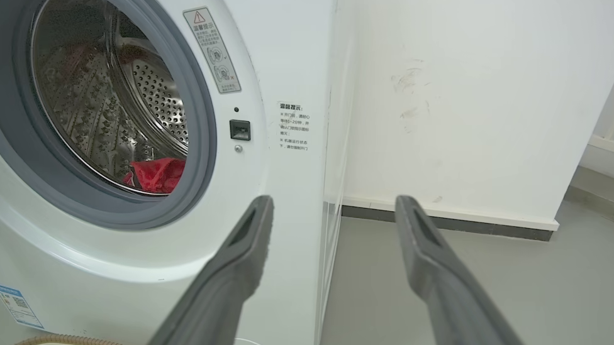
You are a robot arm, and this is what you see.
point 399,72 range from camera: 838 millimetres
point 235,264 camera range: 81 millimetres
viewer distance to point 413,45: 802 millimetres
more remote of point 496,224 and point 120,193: point 496,224
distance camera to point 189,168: 382 millimetres
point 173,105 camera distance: 761 millimetres
